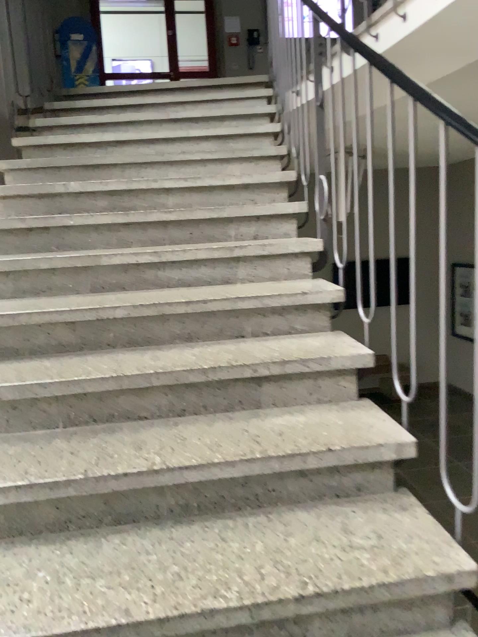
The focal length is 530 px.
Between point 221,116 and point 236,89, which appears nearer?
point 221,116

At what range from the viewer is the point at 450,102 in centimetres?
328

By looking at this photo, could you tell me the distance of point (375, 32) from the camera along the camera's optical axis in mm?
2725

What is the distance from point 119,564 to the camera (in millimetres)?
1169

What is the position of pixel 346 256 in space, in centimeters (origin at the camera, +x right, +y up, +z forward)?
(39, 20, 188)

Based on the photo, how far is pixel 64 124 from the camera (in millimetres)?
3475

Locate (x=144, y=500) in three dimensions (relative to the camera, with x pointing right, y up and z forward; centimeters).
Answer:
(-24, -48, 134)

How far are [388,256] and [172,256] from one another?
3.13 ft

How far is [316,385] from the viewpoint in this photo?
5.38ft

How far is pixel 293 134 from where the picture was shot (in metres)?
2.80

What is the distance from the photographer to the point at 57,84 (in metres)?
4.16

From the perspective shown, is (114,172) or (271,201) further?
(114,172)

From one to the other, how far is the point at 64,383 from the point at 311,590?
89cm

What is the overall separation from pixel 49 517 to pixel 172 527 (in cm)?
31

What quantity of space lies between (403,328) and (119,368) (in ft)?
2.74

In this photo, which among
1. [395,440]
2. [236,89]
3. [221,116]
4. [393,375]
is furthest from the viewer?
[236,89]

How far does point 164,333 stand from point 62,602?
94cm

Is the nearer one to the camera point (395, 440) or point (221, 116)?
point (395, 440)

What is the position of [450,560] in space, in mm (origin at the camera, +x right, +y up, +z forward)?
(459, -536, 1136)

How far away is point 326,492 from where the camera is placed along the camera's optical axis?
4.53 feet

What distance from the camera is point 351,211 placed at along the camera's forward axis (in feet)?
6.05

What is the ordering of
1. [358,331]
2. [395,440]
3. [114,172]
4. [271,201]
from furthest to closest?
[114,172], [271,201], [358,331], [395,440]

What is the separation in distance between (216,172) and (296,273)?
35.5 inches
